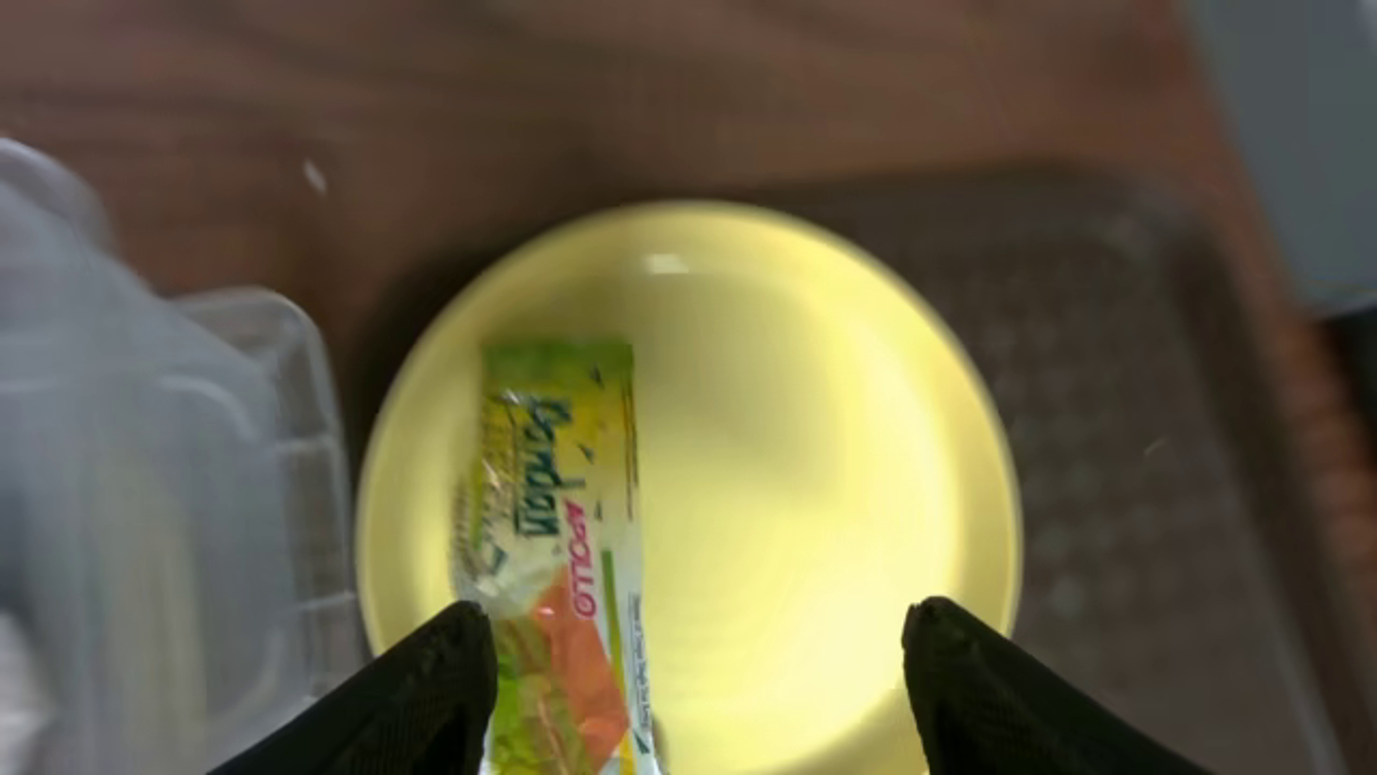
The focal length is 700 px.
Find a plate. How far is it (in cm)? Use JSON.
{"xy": [829, 498], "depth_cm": 22.1}
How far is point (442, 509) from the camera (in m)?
0.195
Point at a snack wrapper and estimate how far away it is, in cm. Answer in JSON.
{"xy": [547, 537], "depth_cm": 19.9}
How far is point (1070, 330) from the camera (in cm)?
25.0
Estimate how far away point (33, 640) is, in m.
0.172
